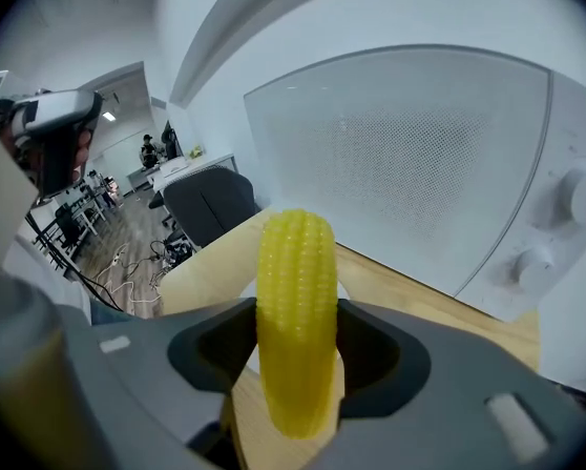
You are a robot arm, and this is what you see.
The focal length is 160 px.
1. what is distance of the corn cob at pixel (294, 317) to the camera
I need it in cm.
Its depth is about 7.7 centimeters.
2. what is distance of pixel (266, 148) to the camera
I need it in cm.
Its depth is about 24.7 centimeters.
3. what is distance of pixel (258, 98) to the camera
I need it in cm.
Its depth is about 18.5 centimeters.
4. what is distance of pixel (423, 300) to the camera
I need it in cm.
Its depth is about 16.5 centimeters.
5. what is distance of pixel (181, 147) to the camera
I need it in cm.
Its depth is about 170.5 centimeters.
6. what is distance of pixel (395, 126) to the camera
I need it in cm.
Its depth is about 10.3 centimeters.
